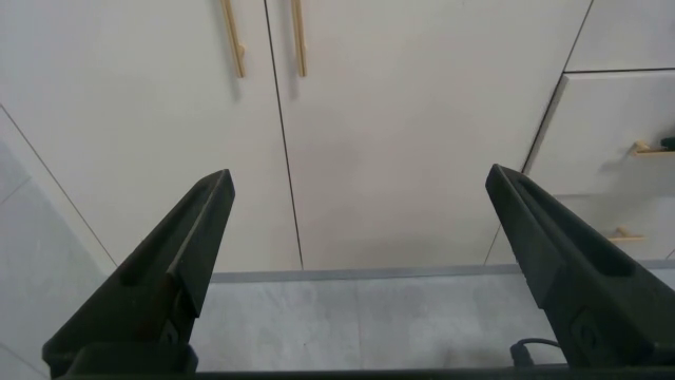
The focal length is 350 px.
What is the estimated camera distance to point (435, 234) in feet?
2.176

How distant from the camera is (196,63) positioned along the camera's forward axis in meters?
0.433

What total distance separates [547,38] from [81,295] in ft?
2.887

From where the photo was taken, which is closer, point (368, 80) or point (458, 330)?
point (368, 80)

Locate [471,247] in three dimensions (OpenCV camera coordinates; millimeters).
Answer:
(277, 109, 691)

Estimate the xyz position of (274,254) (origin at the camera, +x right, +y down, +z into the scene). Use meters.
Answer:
(-0.120, 0.122, 0.682)

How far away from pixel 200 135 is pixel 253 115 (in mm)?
88

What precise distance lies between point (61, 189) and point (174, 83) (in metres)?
0.296

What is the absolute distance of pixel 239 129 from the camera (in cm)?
49.7

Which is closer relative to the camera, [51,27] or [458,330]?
[51,27]

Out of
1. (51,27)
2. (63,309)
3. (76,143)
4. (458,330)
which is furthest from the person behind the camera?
(458,330)

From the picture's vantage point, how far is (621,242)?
0.695 metres

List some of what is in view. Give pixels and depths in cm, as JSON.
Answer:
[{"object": "pale cupboard doors", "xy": [422, 127], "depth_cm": 50.7}]

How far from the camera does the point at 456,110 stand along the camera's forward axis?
1.611 feet

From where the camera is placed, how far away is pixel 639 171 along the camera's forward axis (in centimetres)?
57.6

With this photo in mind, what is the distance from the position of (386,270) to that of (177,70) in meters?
0.602

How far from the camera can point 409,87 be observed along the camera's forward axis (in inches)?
18.31

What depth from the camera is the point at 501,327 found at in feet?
2.393
